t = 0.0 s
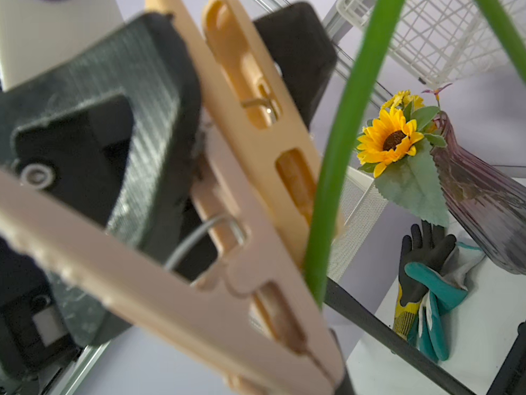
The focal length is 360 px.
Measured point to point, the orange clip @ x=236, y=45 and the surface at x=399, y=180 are 31.4 cm apart.
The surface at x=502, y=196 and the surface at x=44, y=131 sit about 47.0 cm from each other.
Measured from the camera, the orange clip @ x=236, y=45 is 7.9 cm away.
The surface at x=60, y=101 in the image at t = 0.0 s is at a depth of 7.6 cm.
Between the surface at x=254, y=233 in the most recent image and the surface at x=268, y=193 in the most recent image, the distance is 0.9 cm.
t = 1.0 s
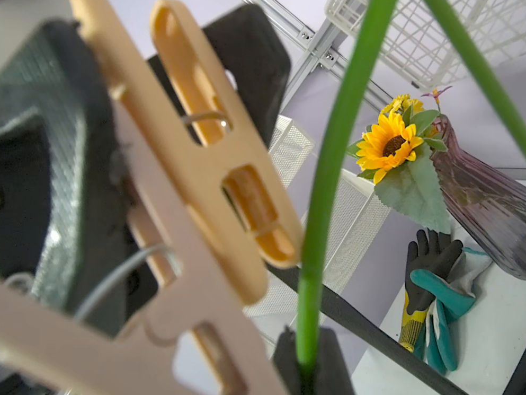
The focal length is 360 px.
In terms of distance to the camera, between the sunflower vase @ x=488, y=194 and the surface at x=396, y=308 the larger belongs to the surface at x=396, y=308.
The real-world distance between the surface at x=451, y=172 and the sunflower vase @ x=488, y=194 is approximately 5.4 cm.
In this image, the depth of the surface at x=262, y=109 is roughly 7.1 cm.
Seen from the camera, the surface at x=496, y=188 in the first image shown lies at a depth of 41.0 cm.
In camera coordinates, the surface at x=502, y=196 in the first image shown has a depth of 41.0 cm.
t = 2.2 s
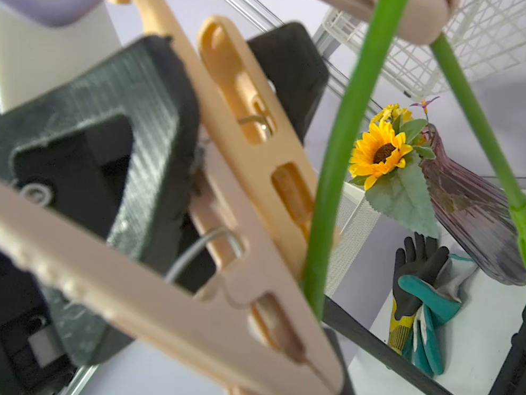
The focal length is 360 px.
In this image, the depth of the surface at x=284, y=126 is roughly 8.0 cm.
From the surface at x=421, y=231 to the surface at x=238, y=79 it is 29.1 cm.
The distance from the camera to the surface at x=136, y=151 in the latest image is 6.5 cm.
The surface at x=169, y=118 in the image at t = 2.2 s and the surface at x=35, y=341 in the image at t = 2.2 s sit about 8.6 cm from each other.
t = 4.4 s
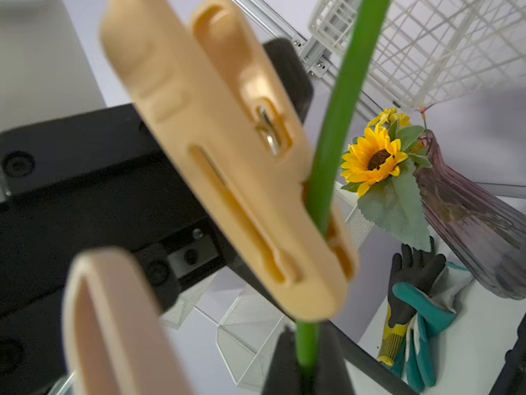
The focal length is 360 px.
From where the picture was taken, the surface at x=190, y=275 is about 14.1 cm away.
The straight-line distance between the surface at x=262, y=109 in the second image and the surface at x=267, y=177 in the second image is 1.3 cm.
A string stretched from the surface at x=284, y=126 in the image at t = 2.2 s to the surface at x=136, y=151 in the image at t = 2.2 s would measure 3.2 cm.
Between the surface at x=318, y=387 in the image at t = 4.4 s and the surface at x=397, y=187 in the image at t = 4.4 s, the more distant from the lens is the surface at x=397, y=187 in the image at t = 4.4 s.
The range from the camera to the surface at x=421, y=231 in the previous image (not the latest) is 32.6 cm.
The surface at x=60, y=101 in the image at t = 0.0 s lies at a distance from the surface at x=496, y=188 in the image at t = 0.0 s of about 46.8 cm.
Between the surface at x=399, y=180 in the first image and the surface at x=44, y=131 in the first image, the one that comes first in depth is the surface at x=44, y=131 in the first image.
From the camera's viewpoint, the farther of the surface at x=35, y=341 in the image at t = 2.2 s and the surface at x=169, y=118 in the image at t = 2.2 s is the surface at x=35, y=341 in the image at t = 2.2 s.
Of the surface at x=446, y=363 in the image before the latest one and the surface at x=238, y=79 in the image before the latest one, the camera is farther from the surface at x=446, y=363 in the image before the latest one.
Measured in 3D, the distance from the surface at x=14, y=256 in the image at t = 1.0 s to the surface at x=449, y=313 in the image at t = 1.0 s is 55.9 cm.
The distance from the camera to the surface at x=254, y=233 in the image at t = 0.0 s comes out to 6.2 cm.
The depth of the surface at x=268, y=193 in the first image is 6.8 cm.
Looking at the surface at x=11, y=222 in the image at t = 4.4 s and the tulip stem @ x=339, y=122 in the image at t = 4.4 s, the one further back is the surface at x=11, y=222 in the image at t = 4.4 s.
